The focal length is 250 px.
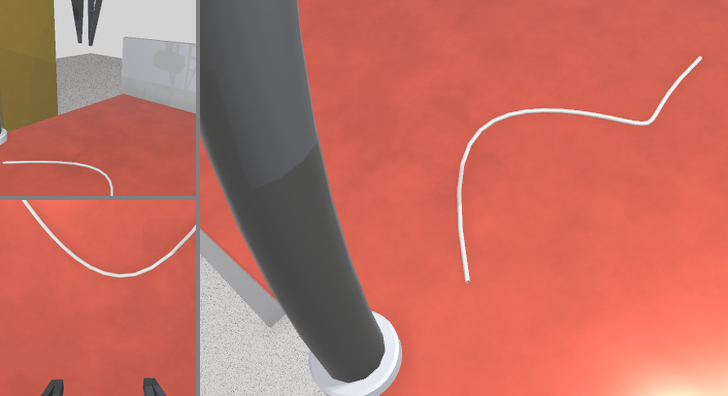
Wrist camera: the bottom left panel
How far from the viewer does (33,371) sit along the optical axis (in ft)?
1.47

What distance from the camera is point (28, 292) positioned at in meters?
0.38

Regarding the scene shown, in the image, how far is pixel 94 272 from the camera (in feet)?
1.21

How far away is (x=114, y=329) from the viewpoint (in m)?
0.41

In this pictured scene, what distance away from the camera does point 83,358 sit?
43.8 cm

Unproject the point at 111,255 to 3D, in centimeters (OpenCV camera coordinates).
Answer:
(1.9, -6.1, 35.9)

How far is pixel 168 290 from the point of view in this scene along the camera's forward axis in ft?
1.25

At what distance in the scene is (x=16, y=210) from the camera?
0.33 meters

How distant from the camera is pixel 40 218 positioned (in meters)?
0.34

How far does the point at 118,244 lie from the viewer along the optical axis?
352 millimetres
